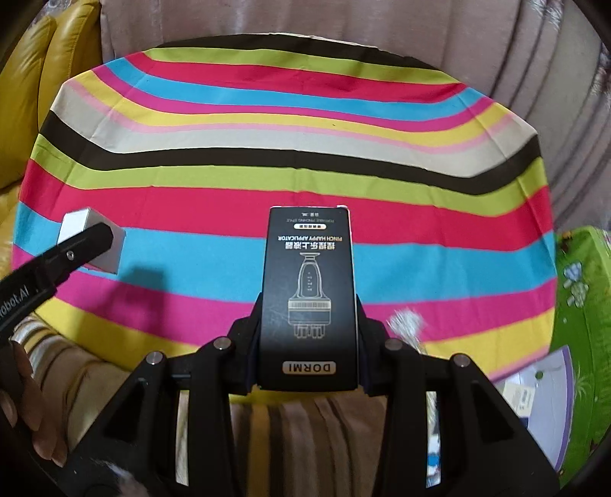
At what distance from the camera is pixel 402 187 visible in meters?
0.29

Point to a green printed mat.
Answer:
[581,306]

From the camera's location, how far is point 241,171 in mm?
277

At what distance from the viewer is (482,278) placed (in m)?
0.22

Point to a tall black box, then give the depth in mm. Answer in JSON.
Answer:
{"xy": [309, 298], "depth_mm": 91}

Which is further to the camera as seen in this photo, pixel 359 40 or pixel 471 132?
pixel 359 40

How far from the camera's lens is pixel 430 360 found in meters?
0.07

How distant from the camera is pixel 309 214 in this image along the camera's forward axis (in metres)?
0.11

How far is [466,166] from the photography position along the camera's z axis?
345mm

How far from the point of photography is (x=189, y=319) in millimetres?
167

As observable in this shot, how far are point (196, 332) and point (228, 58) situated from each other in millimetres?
552

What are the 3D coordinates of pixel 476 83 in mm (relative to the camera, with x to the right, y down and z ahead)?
(430, -395, 387)

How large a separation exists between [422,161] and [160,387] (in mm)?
418

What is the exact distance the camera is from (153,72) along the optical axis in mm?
356

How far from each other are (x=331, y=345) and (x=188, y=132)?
0.39m

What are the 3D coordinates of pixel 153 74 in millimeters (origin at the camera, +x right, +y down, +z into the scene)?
(-362, -380, 356)

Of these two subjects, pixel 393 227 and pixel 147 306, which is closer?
pixel 147 306

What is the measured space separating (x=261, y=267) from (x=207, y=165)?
16.9cm
